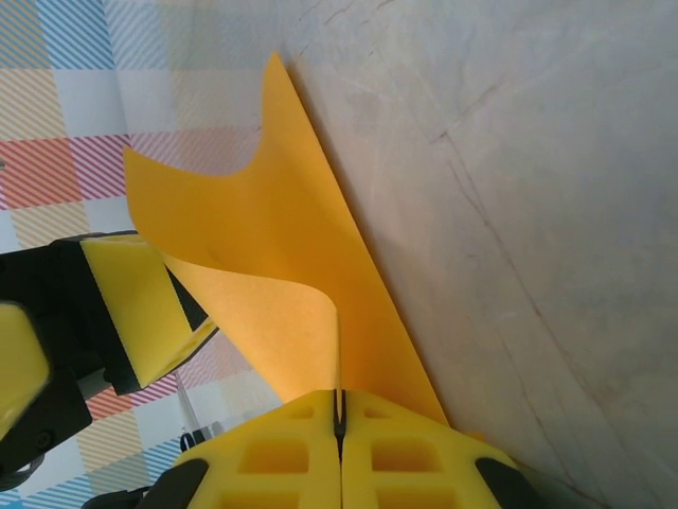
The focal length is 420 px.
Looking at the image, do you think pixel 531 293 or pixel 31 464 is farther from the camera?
pixel 31 464

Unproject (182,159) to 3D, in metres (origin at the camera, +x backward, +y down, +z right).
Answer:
(-0.259, -0.060, -0.094)

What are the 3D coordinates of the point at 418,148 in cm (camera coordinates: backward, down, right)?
(-7.0, -1.8, 1.4)

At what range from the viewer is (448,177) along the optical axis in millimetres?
66

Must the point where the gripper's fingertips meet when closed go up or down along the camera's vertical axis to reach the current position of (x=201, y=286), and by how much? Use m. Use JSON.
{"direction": "up", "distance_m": 0.027}

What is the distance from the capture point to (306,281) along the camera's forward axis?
10.1 centimetres

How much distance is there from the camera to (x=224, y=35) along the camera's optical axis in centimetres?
14.5

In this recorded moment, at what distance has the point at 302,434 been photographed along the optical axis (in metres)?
0.070

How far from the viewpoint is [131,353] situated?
14.8 centimetres

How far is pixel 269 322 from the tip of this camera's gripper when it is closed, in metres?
0.026

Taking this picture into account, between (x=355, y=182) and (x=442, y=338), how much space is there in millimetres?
37

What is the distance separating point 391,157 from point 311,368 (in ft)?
0.166

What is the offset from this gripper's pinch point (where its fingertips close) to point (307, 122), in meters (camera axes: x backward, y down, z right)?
(-0.007, -0.067, -0.008)

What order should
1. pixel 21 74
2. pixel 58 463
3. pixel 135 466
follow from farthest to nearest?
pixel 135 466
pixel 58 463
pixel 21 74

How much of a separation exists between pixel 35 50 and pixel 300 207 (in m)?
0.606

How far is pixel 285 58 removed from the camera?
0.107 metres

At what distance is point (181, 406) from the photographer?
0.675 m

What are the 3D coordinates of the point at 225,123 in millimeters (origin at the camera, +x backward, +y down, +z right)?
(-165, -53, -43)

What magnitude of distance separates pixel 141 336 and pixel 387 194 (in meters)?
0.107

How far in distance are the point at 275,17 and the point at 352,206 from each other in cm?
5.6

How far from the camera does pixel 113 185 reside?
0.586 metres

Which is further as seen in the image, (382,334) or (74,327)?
(74,327)

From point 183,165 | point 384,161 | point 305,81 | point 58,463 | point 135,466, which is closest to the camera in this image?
point 384,161

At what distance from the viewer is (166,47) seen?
235 millimetres

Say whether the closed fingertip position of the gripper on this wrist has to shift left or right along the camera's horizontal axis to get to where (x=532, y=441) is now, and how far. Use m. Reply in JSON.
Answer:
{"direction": "right", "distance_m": 0.028}

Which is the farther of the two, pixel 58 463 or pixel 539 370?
pixel 58 463

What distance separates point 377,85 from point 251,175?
53 millimetres
